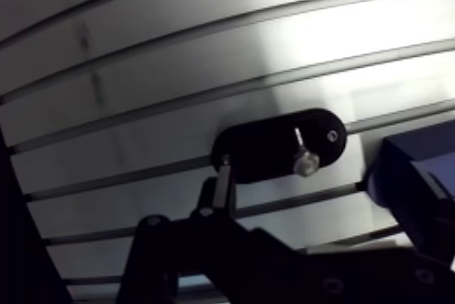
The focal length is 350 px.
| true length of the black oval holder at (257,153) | 10.4 centimetres |
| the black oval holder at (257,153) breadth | 4.5 centimetres |
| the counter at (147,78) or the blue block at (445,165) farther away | The counter |
